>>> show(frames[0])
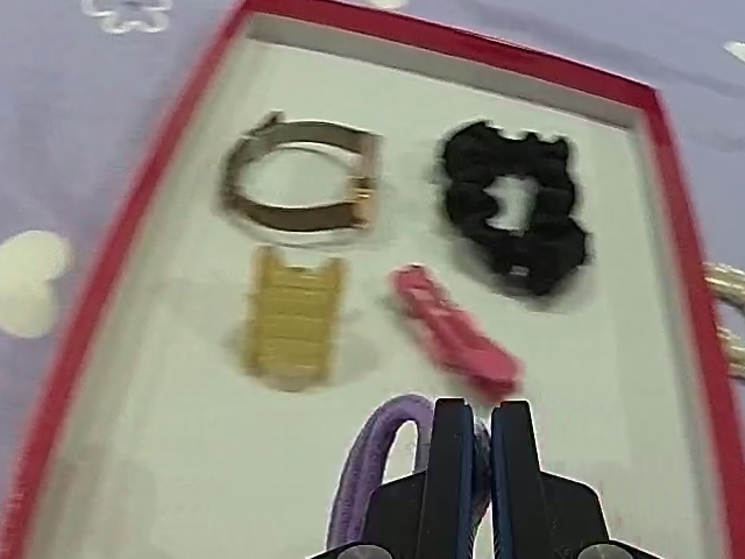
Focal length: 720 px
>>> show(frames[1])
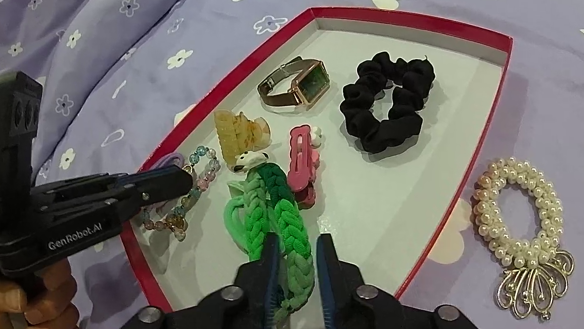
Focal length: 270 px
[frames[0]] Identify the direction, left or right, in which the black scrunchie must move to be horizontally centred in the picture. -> left
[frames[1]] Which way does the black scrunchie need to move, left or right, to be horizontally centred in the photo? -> left
